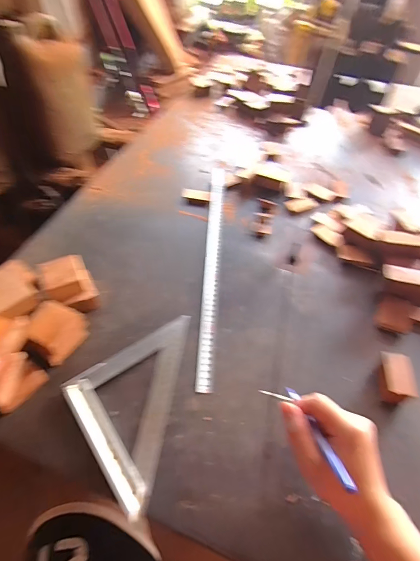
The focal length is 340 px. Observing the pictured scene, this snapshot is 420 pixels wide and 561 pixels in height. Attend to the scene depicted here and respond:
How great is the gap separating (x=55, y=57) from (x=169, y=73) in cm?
149.5

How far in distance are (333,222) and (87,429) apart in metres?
0.534

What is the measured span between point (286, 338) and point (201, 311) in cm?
13.6

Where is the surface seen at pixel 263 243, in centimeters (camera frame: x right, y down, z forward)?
(9.8, -6.7, 62.9)

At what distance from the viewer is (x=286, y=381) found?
469 mm

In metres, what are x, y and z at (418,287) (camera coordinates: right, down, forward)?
(0.323, 0.011, 0.533)

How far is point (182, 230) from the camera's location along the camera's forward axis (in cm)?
64.4

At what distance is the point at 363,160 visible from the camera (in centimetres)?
86.0

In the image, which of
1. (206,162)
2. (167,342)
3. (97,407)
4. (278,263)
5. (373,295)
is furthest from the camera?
(206,162)

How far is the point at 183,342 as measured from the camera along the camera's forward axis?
0.497 m

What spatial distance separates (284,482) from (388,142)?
84.4 cm

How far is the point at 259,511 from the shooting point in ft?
1.233

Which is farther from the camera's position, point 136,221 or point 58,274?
point 136,221

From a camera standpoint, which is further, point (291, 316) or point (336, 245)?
point (336, 245)

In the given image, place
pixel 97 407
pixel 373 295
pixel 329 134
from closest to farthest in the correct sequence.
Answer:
1. pixel 97 407
2. pixel 373 295
3. pixel 329 134

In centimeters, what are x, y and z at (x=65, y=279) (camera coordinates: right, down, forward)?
(-21.3, -0.2, 50.8)

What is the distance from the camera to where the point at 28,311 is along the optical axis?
1.513ft

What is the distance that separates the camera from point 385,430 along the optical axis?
435 millimetres

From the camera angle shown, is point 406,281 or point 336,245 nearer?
point 406,281

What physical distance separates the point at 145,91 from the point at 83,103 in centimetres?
107.7

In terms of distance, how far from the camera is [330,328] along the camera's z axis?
0.533m

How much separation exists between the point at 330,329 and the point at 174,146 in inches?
22.80

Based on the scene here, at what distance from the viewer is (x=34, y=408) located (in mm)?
433
